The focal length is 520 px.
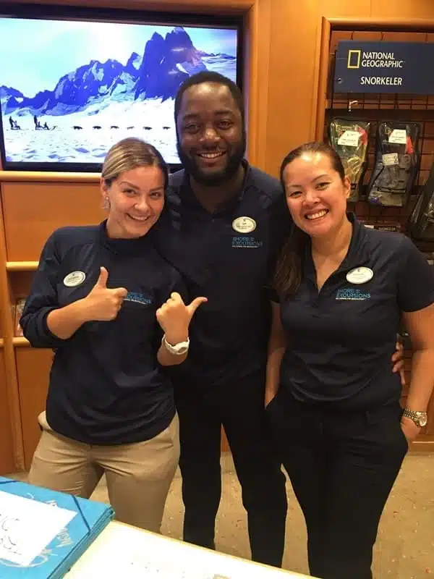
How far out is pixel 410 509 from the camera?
7.71 feet

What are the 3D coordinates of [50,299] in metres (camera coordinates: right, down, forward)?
(-0.43, 0.03, 1.35)

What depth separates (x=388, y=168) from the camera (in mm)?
2326

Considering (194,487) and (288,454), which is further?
(194,487)

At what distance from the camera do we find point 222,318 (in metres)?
1.53

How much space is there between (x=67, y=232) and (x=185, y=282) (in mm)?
353

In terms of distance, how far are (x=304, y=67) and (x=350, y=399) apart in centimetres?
156

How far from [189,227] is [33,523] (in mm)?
860

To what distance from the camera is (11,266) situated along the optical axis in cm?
234

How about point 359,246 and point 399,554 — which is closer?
point 359,246

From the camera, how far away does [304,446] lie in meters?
1.43

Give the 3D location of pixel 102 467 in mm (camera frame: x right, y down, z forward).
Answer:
(-307, 477, 1393)

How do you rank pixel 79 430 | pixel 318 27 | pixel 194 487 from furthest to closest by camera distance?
1. pixel 318 27
2. pixel 194 487
3. pixel 79 430

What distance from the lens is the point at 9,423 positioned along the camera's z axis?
2.51 meters

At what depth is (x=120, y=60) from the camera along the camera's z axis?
2.30m

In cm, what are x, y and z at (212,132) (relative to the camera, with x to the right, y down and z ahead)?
(-1, -44, 147)

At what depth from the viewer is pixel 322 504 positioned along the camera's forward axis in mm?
1465

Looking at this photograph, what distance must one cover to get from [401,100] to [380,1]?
1.38ft

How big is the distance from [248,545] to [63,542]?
135 centimetres

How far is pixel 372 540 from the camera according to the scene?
1.44 metres

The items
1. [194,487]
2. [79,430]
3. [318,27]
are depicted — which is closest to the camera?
[79,430]

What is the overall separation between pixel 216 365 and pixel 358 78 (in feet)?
4.82

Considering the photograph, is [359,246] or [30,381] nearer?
[359,246]
